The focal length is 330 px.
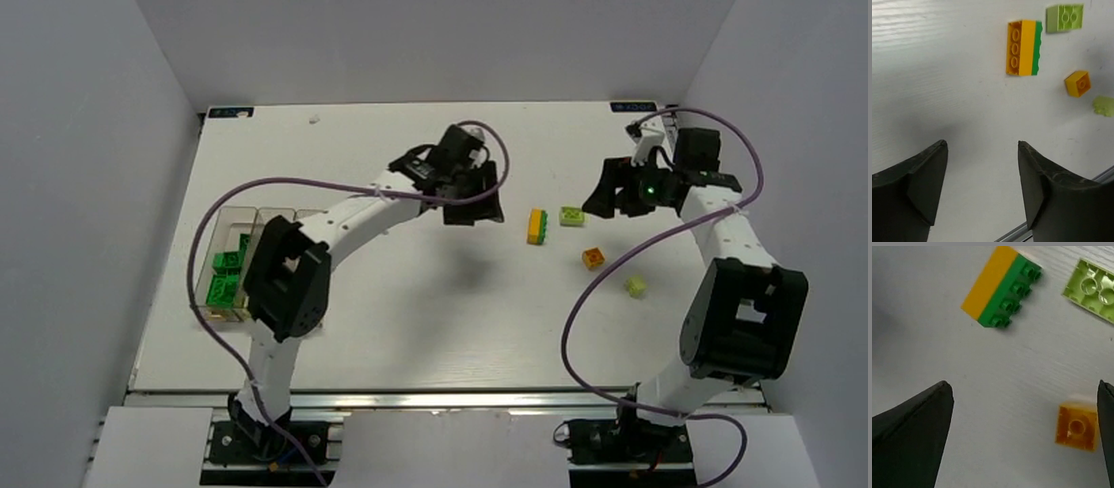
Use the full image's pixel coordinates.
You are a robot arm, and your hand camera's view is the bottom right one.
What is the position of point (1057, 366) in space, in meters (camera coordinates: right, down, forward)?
(0.054, 0.000, 0.273)

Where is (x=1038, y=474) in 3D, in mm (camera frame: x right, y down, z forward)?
(41, 95, 290)

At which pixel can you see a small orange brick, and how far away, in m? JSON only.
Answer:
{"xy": [1077, 426], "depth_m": 0.249}

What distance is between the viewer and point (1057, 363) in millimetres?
273

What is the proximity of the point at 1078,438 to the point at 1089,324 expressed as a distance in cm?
9.1

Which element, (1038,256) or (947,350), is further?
(947,350)

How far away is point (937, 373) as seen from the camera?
331 millimetres

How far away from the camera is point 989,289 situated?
262 millimetres

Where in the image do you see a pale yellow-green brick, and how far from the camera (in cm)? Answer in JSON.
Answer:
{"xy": [1099, 291], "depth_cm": 23.1}

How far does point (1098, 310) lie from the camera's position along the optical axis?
23.6 centimetres

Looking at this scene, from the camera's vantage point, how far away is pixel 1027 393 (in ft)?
0.946

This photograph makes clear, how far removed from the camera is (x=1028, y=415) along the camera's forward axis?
0.290 m

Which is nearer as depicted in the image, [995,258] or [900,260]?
[995,258]

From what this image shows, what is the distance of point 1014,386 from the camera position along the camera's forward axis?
0.293m

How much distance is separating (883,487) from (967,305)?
0.661ft

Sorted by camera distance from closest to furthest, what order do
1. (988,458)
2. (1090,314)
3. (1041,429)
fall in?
(1090,314), (1041,429), (988,458)

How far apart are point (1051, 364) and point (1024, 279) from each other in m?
0.074

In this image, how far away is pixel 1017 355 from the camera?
0.289 m

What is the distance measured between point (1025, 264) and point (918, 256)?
0.130m
